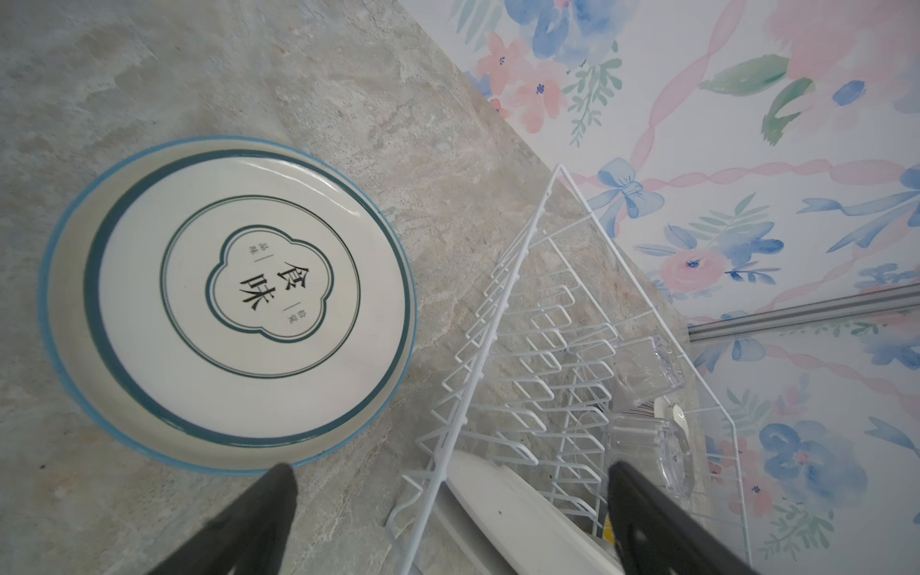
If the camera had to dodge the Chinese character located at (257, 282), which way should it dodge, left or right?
right
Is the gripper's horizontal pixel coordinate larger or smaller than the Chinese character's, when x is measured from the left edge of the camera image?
larger
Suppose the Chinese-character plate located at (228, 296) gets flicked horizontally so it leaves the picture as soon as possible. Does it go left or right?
left
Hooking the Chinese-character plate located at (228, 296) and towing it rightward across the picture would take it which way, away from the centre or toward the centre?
toward the centre
